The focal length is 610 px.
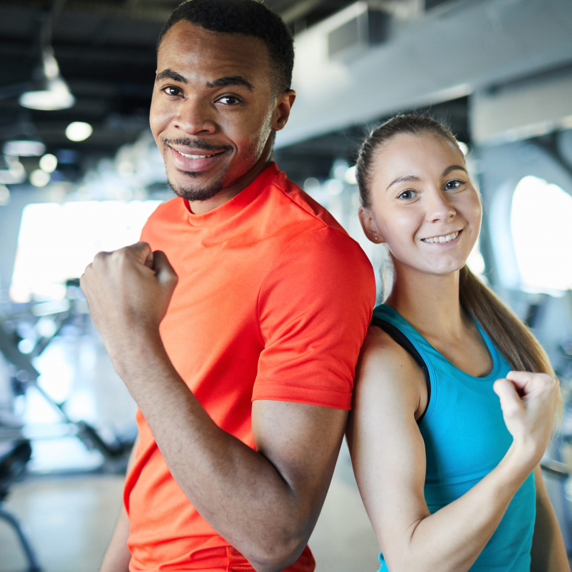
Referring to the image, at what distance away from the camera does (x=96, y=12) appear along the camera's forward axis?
6.14 metres

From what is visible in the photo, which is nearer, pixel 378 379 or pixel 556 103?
pixel 378 379

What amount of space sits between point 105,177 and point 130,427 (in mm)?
11951

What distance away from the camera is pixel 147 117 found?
32.6ft

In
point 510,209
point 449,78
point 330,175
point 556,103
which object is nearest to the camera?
point 449,78

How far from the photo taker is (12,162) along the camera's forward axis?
15.9 meters

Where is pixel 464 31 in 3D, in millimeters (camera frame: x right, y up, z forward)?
(1037, 1472, 3554)

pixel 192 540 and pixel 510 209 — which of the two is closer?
pixel 192 540

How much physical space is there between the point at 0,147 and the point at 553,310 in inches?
490

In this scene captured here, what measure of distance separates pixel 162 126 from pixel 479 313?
0.73 m

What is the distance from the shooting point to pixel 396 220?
3.62 ft

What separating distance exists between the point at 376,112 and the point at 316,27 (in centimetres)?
92

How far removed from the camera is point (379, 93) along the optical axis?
15.1ft

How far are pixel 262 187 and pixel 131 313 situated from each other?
0.35 meters

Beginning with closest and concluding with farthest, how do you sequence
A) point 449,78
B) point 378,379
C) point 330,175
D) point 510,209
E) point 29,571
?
point 378,379 < point 29,571 < point 449,78 < point 510,209 < point 330,175

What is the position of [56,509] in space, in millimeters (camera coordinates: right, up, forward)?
(-1529, -1486, 4073)

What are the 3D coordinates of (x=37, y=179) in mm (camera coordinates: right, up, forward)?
(-7445, 3191, 18520)

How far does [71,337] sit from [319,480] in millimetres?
12869

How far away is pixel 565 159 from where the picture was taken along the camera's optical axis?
18.9 feet

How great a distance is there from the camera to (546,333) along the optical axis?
6421 millimetres

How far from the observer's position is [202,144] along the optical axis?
99cm

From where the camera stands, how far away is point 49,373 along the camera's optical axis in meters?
8.89

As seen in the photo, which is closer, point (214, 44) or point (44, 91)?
point (214, 44)
